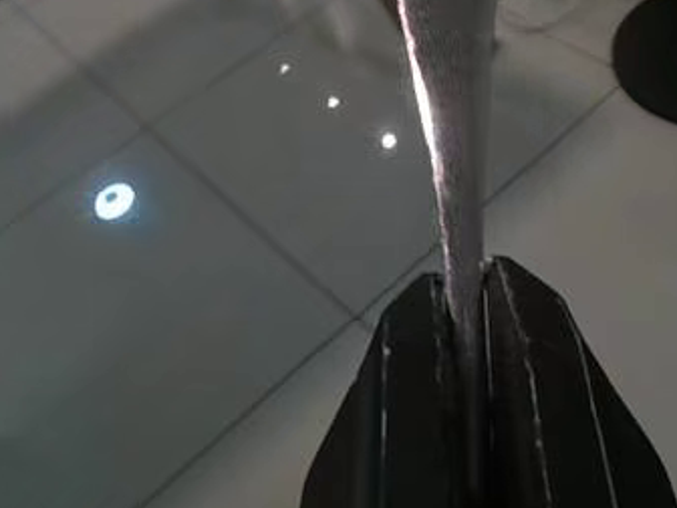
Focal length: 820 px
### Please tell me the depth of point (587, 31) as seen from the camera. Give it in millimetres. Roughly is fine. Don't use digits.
One thousand one hundred twenty-seven millimetres.

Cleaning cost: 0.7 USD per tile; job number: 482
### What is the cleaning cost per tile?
0.7 USD per tile

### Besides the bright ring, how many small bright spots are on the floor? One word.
Three

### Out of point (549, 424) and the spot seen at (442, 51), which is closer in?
Point (549, 424).

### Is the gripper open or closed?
The gripper is closed around a greyish, shiny-edged item.

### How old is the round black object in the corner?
I can't tell its age from the photo.

